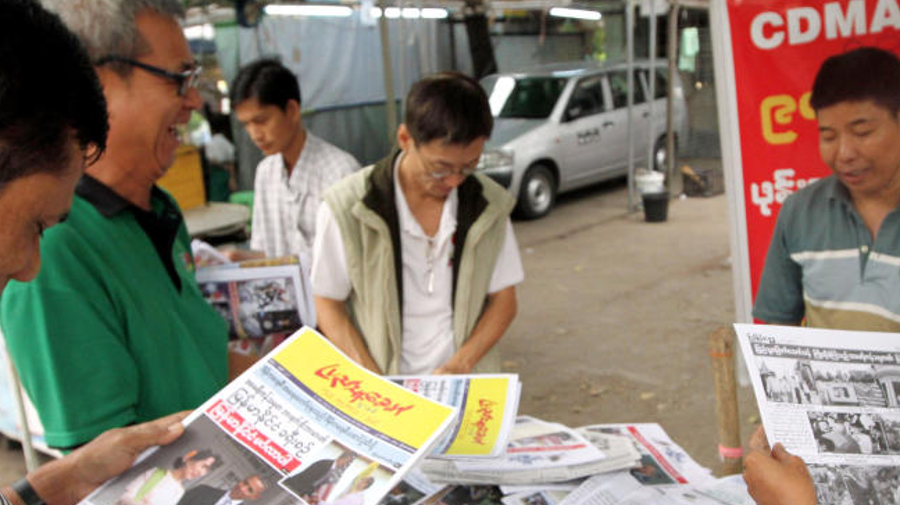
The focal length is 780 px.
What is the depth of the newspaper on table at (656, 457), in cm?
172.1
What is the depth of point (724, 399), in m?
1.553
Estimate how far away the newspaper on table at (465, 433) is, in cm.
164.5
